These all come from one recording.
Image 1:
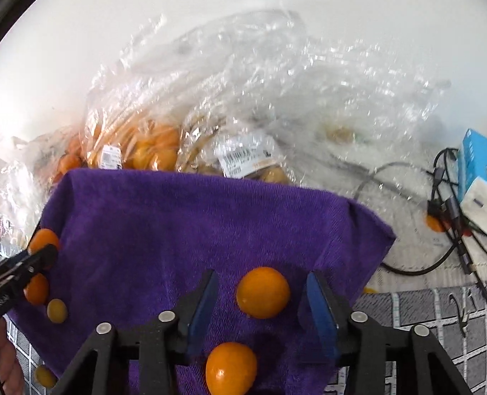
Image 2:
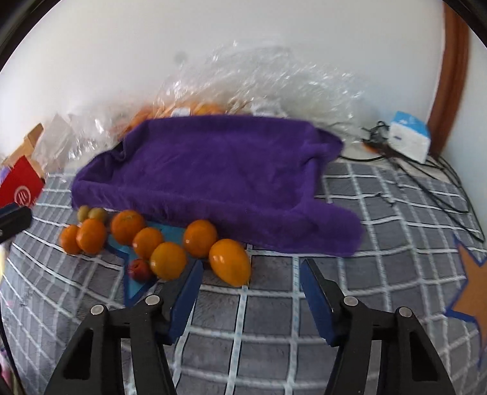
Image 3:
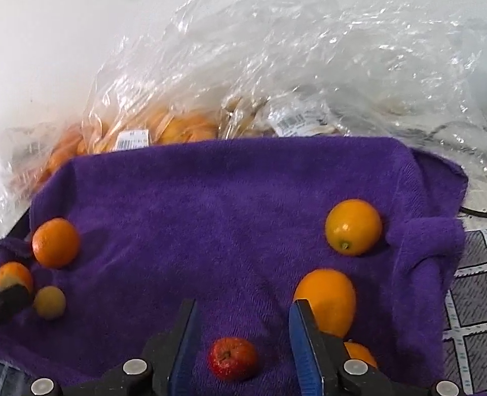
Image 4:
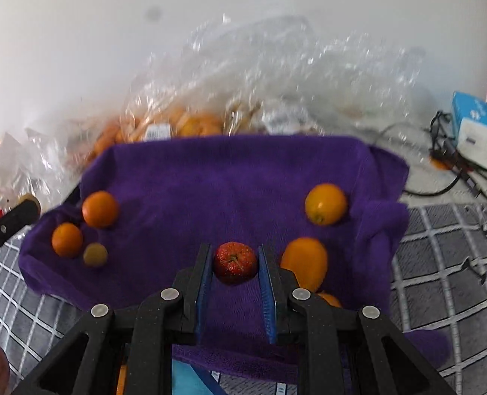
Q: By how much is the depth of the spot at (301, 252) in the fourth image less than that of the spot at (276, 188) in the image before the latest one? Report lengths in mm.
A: 103 mm
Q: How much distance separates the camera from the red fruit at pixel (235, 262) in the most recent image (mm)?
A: about 109 mm
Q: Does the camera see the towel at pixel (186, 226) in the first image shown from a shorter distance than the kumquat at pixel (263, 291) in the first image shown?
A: no
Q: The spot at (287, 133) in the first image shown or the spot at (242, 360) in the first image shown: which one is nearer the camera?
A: the spot at (242, 360) in the first image shown
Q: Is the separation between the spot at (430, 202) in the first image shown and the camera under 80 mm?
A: no
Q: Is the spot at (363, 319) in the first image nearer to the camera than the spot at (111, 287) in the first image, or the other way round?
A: the spot at (363, 319) in the first image
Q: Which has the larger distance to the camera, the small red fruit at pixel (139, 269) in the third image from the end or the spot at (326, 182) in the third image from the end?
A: the spot at (326, 182) in the third image from the end
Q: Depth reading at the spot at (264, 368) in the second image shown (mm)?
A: about 103 mm
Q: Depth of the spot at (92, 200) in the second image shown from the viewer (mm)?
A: about 229 mm
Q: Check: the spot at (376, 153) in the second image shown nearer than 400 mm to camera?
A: yes
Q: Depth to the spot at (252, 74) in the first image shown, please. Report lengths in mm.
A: about 202 mm
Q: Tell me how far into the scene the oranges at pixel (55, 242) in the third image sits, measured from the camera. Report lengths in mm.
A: about 210 mm
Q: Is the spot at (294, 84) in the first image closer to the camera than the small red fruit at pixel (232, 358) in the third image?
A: no
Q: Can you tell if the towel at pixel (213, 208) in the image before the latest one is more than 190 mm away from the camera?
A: yes
